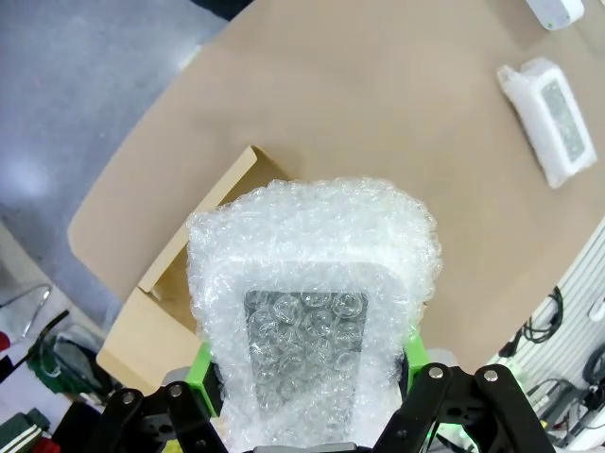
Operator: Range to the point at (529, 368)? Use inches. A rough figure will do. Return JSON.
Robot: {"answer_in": 25}
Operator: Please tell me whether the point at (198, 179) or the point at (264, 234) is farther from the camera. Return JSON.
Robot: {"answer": "point at (198, 179)"}
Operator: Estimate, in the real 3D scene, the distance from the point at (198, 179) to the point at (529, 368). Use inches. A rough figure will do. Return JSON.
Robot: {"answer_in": 32}
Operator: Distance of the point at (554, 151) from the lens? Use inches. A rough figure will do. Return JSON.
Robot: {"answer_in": 14}
